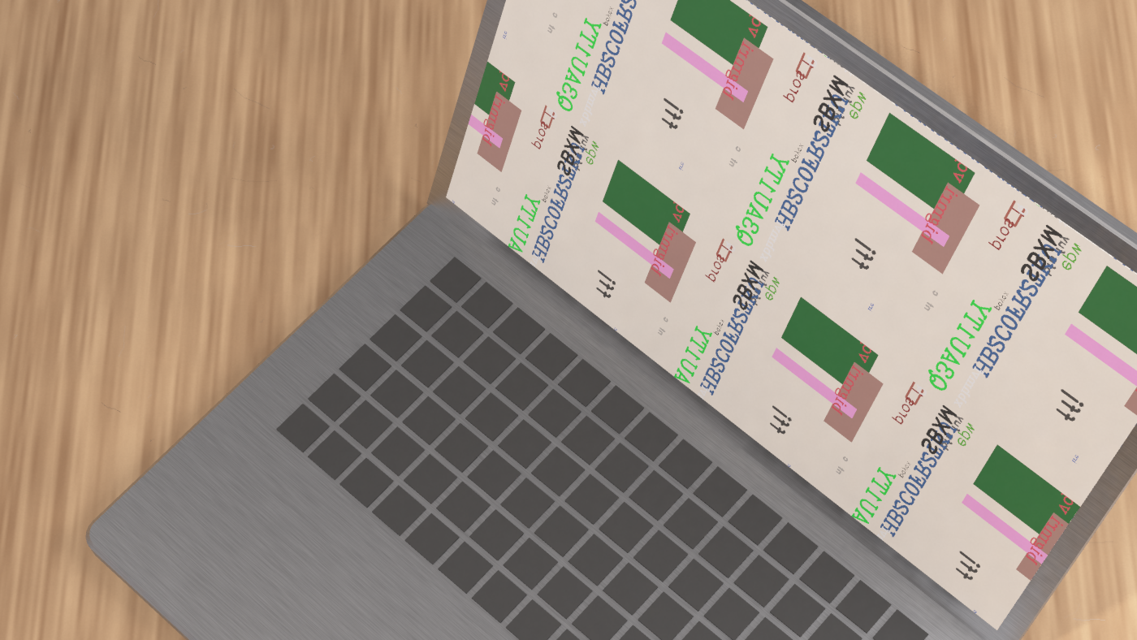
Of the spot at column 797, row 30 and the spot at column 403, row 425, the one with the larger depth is the spot at column 403, row 425.
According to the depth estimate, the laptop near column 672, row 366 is 89.3 centimeters from the camera.
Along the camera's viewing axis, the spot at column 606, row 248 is 88.8 centimeters out.
